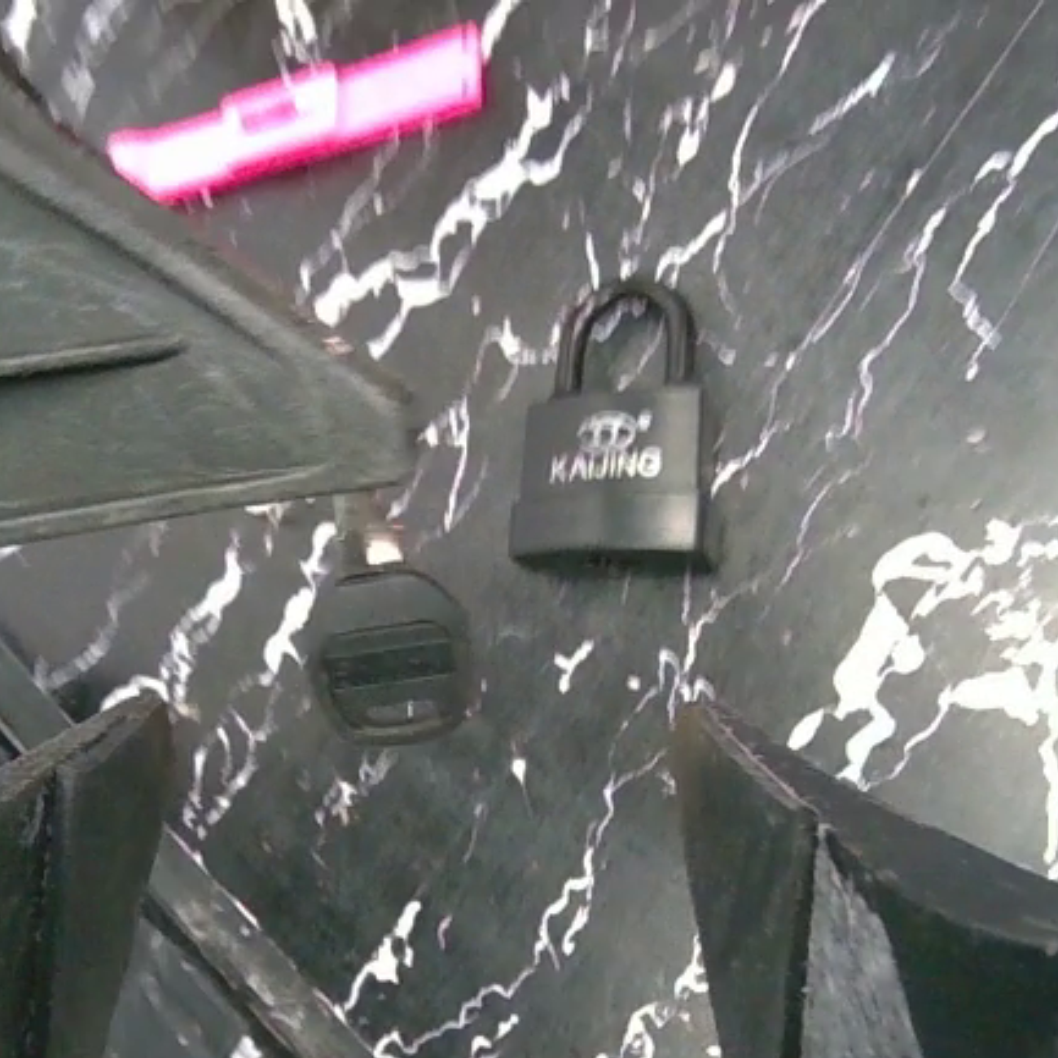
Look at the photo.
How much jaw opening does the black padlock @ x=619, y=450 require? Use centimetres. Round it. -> Probably around 5 cm.
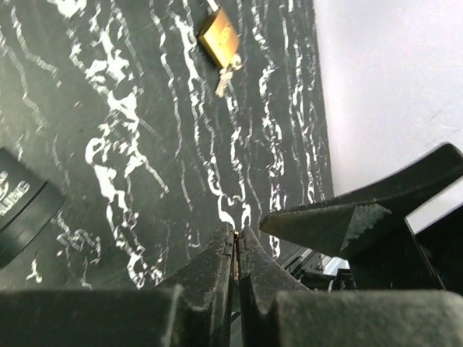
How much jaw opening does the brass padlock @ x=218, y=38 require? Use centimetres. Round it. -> Probably around 5 cm.
